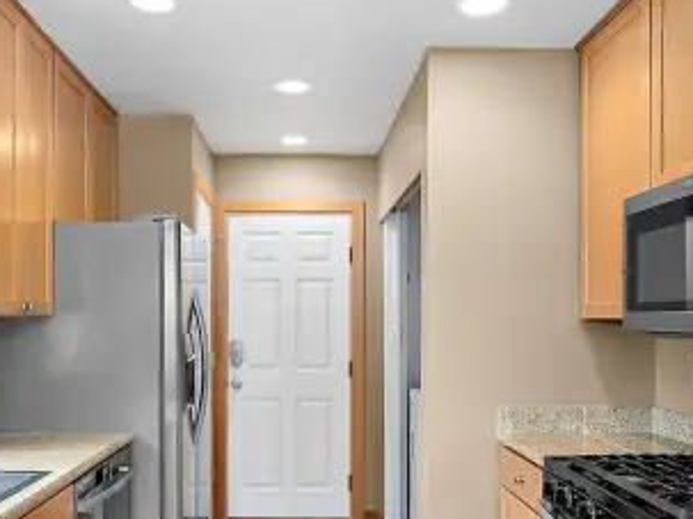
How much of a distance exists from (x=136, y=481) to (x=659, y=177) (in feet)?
6.97

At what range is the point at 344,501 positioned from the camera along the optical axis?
562cm

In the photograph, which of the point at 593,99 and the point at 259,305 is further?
the point at 259,305

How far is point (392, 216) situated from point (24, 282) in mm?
2749

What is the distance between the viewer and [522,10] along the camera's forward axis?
312 cm

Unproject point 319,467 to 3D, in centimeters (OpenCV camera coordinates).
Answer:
(-18, 133, 563)

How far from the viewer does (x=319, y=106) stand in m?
4.45

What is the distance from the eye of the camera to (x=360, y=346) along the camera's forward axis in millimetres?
5663

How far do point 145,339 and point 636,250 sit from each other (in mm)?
1784

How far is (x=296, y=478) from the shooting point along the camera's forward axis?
5.62 meters

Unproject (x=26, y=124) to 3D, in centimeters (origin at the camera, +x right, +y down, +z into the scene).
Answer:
(-113, -47, 313)

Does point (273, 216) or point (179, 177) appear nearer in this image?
point (179, 177)

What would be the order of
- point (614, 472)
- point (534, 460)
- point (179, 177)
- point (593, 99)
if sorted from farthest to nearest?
1. point (179, 177)
2. point (593, 99)
3. point (534, 460)
4. point (614, 472)

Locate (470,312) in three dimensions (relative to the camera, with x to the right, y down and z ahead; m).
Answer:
(0.47, 0.20, 3.44)

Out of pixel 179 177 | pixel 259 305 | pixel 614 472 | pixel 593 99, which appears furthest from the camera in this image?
pixel 259 305

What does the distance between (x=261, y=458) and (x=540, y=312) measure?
8.96ft

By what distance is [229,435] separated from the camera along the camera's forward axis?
18.4 ft

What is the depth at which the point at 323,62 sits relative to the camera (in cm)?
371

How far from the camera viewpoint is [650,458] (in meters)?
2.64

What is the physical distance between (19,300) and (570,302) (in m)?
2.02

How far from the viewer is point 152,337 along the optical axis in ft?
11.0

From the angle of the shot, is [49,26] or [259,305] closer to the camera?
[49,26]

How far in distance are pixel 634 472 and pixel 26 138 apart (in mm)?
2263
